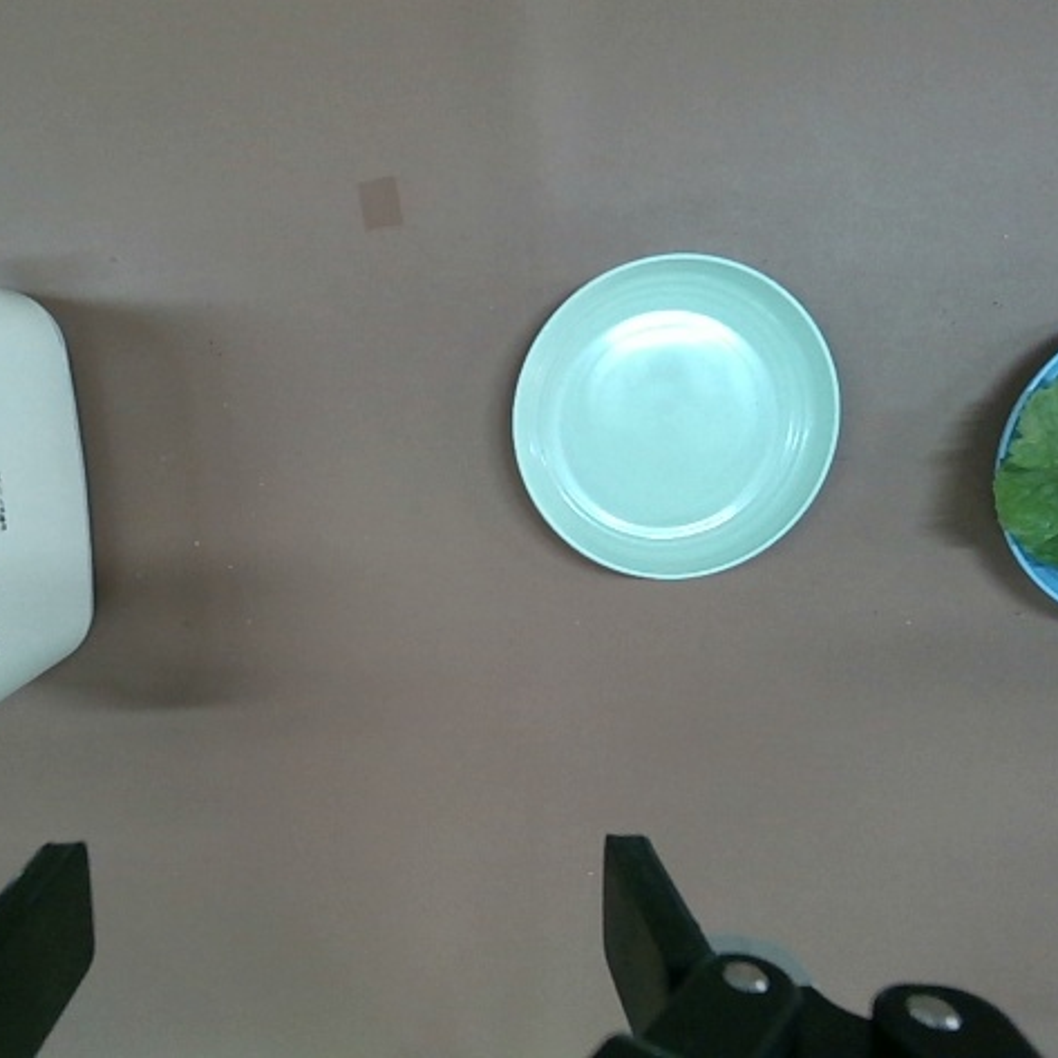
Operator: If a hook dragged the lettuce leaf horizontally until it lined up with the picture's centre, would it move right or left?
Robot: Left.
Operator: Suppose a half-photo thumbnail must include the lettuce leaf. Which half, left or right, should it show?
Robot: Right.
